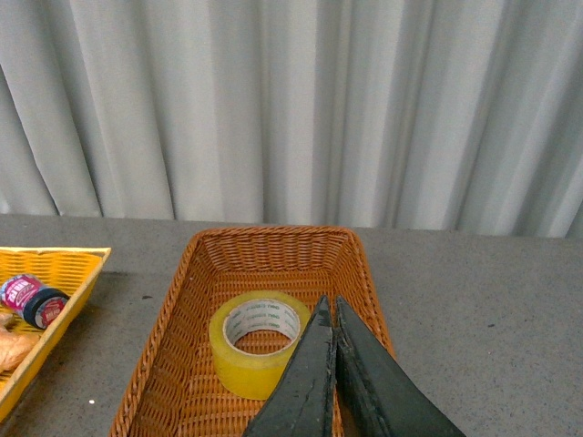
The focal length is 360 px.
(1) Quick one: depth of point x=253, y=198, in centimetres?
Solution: 67 cm.
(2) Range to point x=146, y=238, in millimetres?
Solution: 640 mm.
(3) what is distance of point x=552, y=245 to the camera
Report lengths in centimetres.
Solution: 64 cm.
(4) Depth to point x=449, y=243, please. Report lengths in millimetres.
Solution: 639 mm.
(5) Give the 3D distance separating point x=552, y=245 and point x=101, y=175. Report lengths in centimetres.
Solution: 82 cm.
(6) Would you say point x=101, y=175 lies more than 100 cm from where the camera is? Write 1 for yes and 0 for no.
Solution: 0
